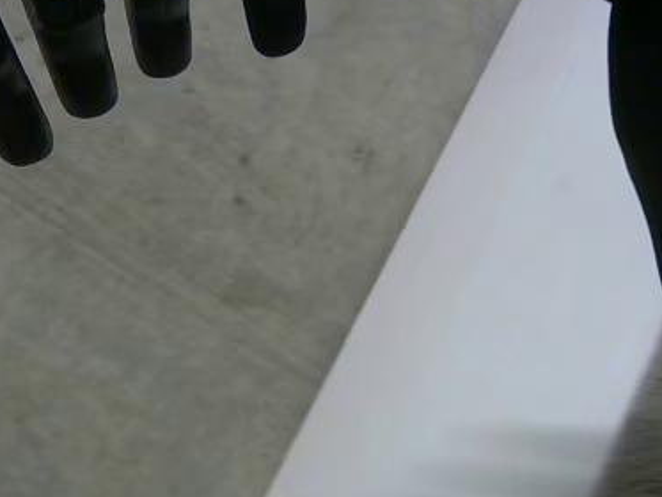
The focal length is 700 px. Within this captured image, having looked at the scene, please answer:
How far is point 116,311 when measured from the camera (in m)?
0.580

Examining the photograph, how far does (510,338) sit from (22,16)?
486mm

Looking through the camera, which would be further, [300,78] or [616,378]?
[300,78]

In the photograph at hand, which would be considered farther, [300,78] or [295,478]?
[300,78]

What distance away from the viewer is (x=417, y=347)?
492mm

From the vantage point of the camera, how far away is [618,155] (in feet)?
1.337

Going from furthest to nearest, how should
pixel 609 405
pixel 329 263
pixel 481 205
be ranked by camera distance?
pixel 329 263 → pixel 481 205 → pixel 609 405

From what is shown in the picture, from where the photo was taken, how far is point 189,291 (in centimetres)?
60.7

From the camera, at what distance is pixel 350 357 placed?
2.001ft

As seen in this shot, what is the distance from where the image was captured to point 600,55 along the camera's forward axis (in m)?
0.516

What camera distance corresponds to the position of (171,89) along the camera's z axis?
2.095ft

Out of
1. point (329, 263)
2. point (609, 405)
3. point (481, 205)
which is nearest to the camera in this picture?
point (609, 405)

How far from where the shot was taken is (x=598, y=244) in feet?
1.216

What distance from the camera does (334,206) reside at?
679 mm

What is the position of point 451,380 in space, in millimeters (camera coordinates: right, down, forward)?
(73, 80, 419)

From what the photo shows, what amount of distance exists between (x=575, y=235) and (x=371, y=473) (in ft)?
0.629

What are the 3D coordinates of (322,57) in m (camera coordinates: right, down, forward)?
(-0.010, -0.186, 0.706)

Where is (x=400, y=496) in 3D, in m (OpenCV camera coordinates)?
(0.040, 0.142, 0.390)

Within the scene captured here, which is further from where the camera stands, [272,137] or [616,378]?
[272,137]

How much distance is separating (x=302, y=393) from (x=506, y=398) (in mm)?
300

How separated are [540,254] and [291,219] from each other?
0.292 m

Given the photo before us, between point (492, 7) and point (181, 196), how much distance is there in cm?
41.8

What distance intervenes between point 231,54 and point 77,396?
0.344m
